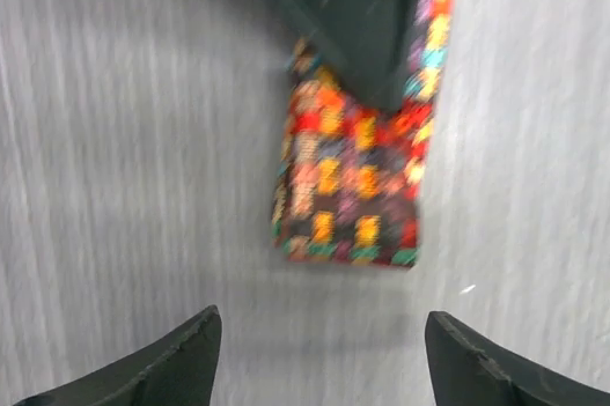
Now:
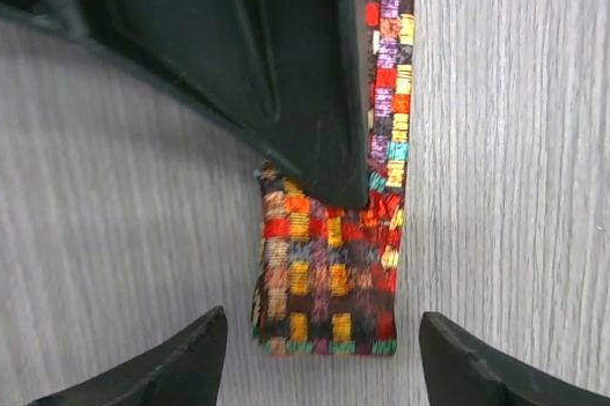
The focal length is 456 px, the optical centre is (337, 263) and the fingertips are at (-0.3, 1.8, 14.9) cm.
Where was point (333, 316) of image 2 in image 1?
[357, 219]
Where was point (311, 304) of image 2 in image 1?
[338, 204]
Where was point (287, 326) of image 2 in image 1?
[310, 226]
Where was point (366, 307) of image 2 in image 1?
[391, 213]
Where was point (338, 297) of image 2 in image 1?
[365, 200]
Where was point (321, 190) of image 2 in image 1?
[359, 83]
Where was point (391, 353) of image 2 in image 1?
[411, 264]
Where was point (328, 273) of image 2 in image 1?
[357, 174]
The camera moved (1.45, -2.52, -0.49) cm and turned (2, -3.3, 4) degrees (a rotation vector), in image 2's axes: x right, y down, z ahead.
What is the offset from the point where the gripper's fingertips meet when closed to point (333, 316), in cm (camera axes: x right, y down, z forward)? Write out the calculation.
Same point in image 1: (357, 219)
Lens distortion: small
Without the rotation = (357, 219) rotated by (-2, 3.3, -4) degrees = (381, 233)
Shift in y = 233 - 316 = -83 px
Pixels from centre = 233 - 263 = -30 px
Depth = (focal length * move down - pixels from centre * move ahead) / shift = (456 * (-2.52) - (-30) * (-0.49)) / (-83) = (-1149.12 - 14.7) / (-83) = -1163.82 / (-83) = 14.0 cm
Right of the camera = (x - centre x) * depth / focal length = (333 - 337) * 14.0 / 456 = -0.1 cm
Down from the camera = (y - centre y) * depth / focal length = (316 - 263) * 14.0 / 456 = 1.6 cm
Offset = (right, down, depth) - fingertips = (-0.1, 1.6, 14.0) - (-0.3, 1.8, 14.9) = (0.2, -0.2, -0.9) cm
Would closing now pinch that exact spot? yes
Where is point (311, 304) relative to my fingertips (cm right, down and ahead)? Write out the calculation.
Same point in image 1: (338, 204)
Lens distortion: small
Without the rotation = (338, 204) rotated by (-2, 3.3, -4) degrees = (361, 219)
Shift in y = 219 - 304 = -85 px
Pixels from centre = 219 - 263 = -44 px
Depth = (focal length * move down - pixels from centre * move ahead) / shift = (456 * (-2.52) - (-44) * (-0.49)) / (-85) = (-1149.12 - 21.56) / (-85) = -1170.68 / (-85) = 13.8 cm
Right of the camera = (x - centre x) * depth / focal length = (311 - 337) * 13.8 / 456 = -0.8 cm
Down from the camera = (y - centre y) * depth / focal length = (304 - 263) * 13.8 / 456 = 1.2 cm
Offset = (right, down, depth) - fingertips = (-0.8, 1.2, 13.8) - (-0.3, 1.8, 14.9) = (-0.5, -0.6, -1.1) cm
Would closing now pinch that exact spot? maybe
